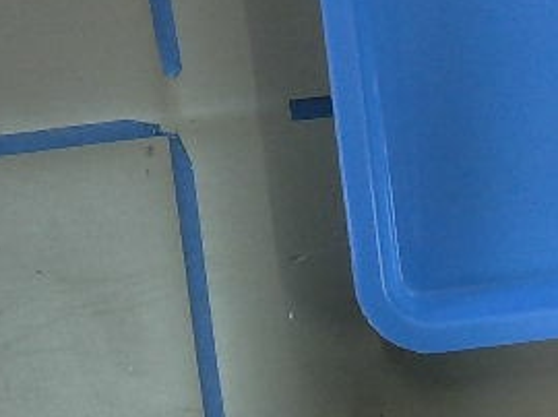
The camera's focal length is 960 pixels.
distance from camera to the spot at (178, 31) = 0.47 m.
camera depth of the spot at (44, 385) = 0.49 m.
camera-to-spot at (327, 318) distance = 0.48 m.
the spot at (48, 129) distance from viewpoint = 0.48 m.
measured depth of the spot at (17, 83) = 0.48 m.
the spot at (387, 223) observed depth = 0.47 m.
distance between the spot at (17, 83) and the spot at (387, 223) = 0.19 m.
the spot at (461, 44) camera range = 0.47 m.
